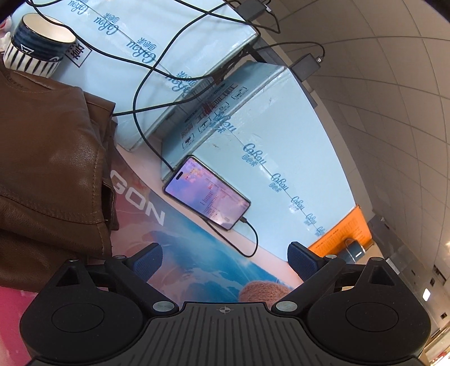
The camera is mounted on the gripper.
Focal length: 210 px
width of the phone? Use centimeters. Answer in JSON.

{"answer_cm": 7.2}

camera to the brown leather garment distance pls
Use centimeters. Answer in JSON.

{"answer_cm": 10.2}

